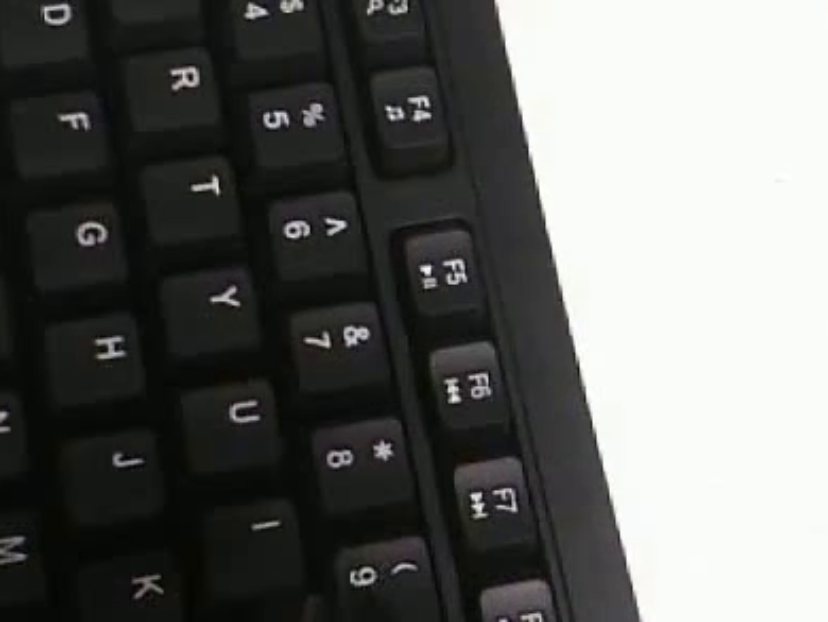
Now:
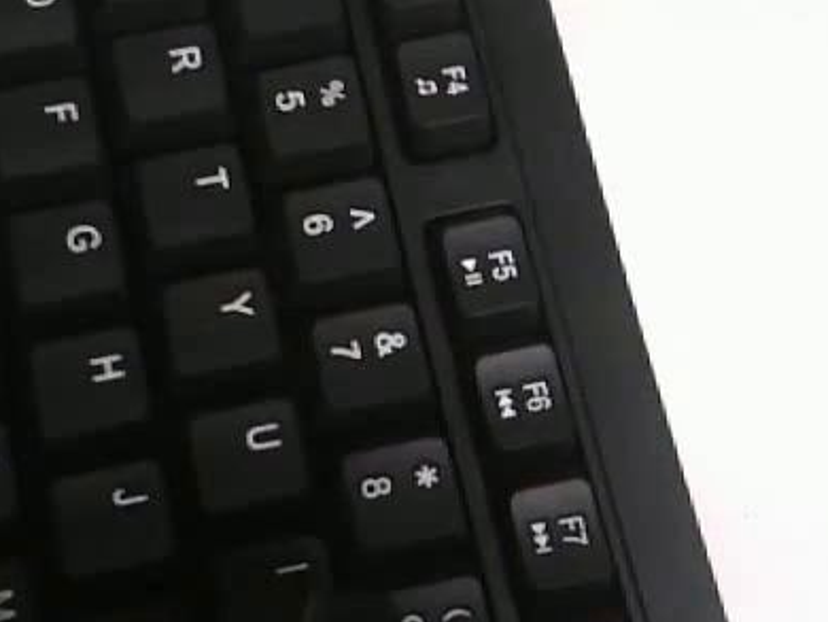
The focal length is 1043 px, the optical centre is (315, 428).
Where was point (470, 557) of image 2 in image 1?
[417, 518]
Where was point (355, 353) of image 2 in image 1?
[325, 343]
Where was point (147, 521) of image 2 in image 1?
[142, 481]
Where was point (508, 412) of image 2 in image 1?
[454, 398]
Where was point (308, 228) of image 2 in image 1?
[288, 232]
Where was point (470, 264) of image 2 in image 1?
[427, 269]
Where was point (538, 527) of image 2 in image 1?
[476, 496]
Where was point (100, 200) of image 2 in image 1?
[108, 201]
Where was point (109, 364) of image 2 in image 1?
[112, 344]
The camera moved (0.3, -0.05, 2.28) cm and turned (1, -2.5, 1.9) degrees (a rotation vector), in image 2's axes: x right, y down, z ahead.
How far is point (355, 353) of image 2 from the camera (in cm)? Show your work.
Same point in image 1: (325, 343)
Lens distortion: small
Corrected for the turn = (325, 343) rotated by (-1, 2.5, -1.9) degrees = (368, 360)
Shift in x = 368 - 355 = 13 px
Pixels from centre = 368 - 315 = 53 px
Depth = (focal length * move right - pixels from centre * move ahead) / shift = (1043 * 0.3 - 53 * 2.28) / 13 = (312.9 - 120.84) / 13 = 192.06 / 13 = 14.8 cm
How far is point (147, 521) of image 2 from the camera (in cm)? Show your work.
Same point in image 1: (142, 481)
Lens distortion: small
Corrected for the turn = (142, 481) rotated by (-1, 2.5, -1.9) degrees = (190, 504)
Shift in x = 190 - 147 = 43 px
Pixels from centre = 190 - 315 = -125 px
Depth = (focal length * move right - pixels from centre * move ahead) / shift = (1043 * 0.3 - (-125) * 2.28) / 43 = (312.9 - (-285)) / 43 = 597.9 / 43 = 13.9 cm
